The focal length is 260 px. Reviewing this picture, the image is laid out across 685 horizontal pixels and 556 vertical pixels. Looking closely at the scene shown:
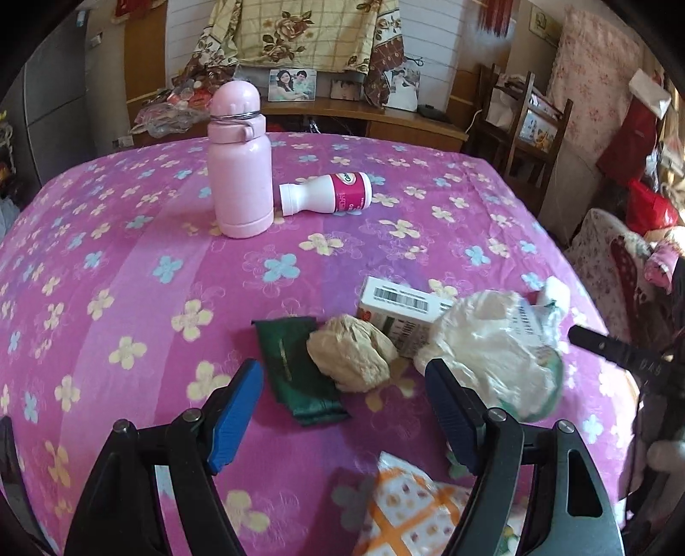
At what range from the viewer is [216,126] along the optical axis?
0.181 m

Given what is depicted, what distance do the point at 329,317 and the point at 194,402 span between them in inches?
5.13

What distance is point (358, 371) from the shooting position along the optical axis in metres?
0.147

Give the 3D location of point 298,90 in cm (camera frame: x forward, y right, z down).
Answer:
(105.9, -22.8, -106.2)

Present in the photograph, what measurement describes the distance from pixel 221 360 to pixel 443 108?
1.761 metres

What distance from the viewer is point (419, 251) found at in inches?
11.54

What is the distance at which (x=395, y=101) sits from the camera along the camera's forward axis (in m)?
1.191

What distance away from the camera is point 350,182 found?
290 millimetres

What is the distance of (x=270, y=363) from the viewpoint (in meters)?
0.168

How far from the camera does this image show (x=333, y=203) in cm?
29.6

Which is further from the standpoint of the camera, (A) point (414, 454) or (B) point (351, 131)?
(B) point (351, 131)

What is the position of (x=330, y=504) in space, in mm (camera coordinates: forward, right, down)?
(127, -7, 133)

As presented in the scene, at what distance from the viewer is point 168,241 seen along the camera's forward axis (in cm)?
26.2

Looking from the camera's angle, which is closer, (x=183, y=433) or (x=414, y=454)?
(x=183, y=433)

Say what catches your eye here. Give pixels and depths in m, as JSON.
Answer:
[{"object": "orange-white packet", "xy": [411, 513], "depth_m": 0.101}, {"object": "white-and-pink bottle", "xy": [330, 193], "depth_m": 0.288}, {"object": "wooden chair", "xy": [522, 124], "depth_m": 0.888}, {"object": "small white box", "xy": [398, 304], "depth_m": 0.172}, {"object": "beige crumpled wad", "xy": [351, 353], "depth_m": 0.144}, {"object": "dark green wrapper", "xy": [296, 372], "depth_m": 0.162}]

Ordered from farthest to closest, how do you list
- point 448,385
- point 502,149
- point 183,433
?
point 502,149
point 448,385
point 183,433

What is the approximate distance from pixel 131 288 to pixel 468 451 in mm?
305

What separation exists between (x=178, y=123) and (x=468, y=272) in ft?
4.502
